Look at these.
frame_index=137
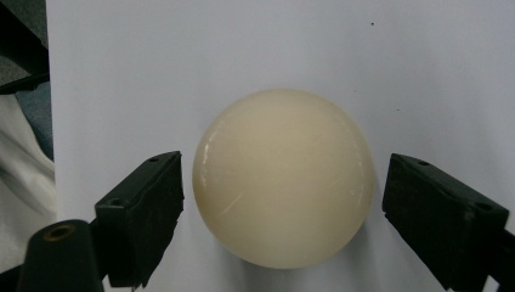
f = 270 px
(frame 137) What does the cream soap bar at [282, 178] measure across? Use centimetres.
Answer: about 6.1 cm
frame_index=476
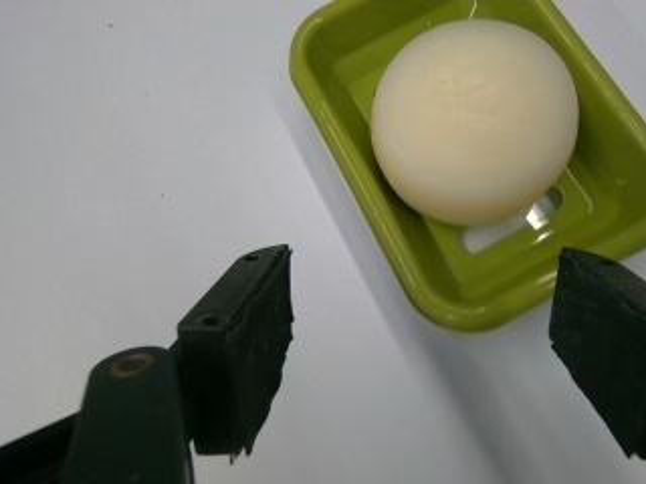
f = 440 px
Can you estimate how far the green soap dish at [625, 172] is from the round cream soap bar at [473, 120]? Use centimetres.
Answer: about 5.8 cm
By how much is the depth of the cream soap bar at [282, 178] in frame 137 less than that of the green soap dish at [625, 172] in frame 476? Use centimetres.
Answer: 6.0 cm
